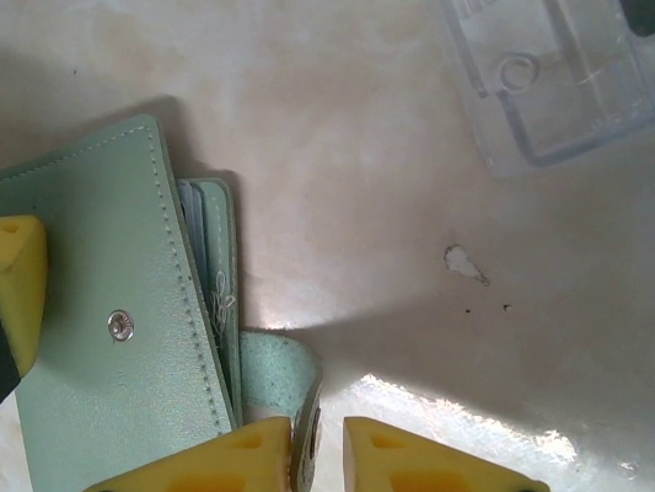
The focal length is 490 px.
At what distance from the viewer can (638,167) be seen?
9.8 cm

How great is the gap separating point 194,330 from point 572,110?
0.329ft

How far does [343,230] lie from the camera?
0.120 meters

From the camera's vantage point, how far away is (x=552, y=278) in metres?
0.107

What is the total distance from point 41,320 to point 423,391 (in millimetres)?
104

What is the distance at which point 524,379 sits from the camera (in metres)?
0.111

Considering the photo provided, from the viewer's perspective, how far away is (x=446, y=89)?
10.8 centimetres

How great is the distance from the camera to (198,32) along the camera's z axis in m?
0.124

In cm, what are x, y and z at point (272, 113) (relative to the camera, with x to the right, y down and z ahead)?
(-1.4, -3.3, 12.1)

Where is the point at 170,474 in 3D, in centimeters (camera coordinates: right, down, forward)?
(-2.3, 3.3, 6.8)

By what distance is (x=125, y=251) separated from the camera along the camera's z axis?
12.5cm

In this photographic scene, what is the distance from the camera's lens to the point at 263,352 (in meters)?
0.130

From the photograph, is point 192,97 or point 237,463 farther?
point 192,97

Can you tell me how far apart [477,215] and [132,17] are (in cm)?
10.4

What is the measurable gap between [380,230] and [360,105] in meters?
0.030

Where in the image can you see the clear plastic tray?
(560, 80)

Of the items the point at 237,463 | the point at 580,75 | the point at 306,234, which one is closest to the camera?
the point at 237,463

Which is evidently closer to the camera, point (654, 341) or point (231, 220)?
point (654, 341)
